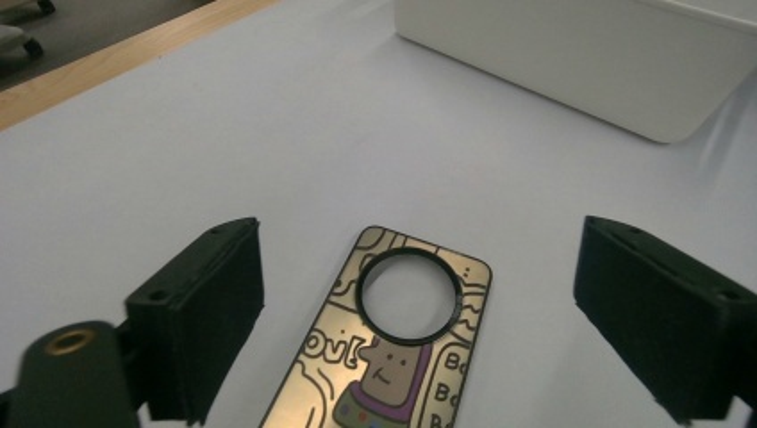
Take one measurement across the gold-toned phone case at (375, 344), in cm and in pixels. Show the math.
Physical span ≈ 7.6 cm
Edges: (315, 324), (464, 374)
Span in pixels = √((464 - 315)² + (374 - 324)²) = 157 px
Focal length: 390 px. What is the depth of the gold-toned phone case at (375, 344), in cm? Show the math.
Distance = focal length × physical span / span in pixels = 390 × 7.6 / 157 = 18.9 cm
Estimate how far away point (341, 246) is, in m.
0.23
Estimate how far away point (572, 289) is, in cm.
21.8
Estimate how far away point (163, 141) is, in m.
0.29
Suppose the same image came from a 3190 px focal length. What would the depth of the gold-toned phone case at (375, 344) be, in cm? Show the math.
Distance = focal length × physical span / span in pixels = 3190 × 7.6 / 157 = 154.4 cm
